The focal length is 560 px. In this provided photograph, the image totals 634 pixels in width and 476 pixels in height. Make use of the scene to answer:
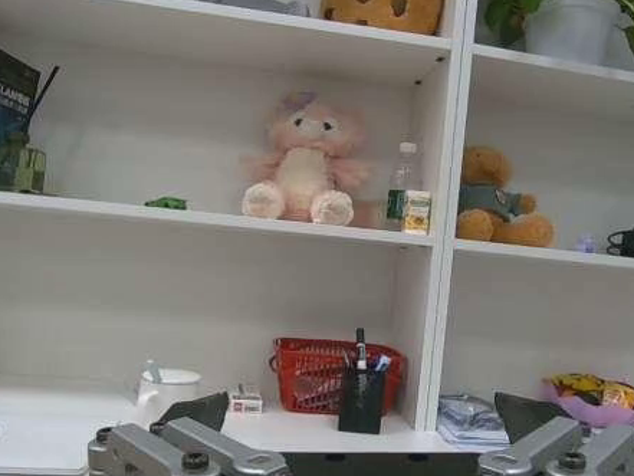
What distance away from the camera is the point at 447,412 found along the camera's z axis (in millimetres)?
997

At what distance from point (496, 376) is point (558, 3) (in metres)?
0.770

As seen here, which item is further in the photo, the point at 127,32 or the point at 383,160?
the point at 383,160

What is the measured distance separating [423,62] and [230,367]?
713mm

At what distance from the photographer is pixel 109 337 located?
1.143 metres

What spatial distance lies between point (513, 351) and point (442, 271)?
40.4 cm

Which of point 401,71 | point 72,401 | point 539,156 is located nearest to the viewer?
point 72,401

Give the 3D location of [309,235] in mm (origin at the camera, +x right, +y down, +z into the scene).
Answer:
(-12, -4, 974)

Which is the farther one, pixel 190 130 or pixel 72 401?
pixel 190 130

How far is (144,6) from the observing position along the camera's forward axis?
0.945 metres

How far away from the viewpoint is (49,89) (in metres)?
1.145

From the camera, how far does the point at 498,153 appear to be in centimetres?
114.7

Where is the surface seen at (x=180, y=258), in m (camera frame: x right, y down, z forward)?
(-0.278, 0.043, 1.163)

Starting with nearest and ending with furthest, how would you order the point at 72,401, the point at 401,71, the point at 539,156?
the point at 72,401 → the point at 401,71 → the point at 539,156

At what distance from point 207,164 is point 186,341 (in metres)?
0.366

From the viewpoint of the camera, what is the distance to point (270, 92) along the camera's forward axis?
46.92 inches

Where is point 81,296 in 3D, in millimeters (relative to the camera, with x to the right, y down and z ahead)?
(-472, 120, 1139)

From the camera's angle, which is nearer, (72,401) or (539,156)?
(72,401)

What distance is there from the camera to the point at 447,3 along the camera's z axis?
40.97 inches

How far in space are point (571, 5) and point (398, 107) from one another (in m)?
0.373

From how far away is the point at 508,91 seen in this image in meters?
1.164

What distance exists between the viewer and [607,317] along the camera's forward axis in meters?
1.275

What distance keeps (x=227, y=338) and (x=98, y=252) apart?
12.28 inches
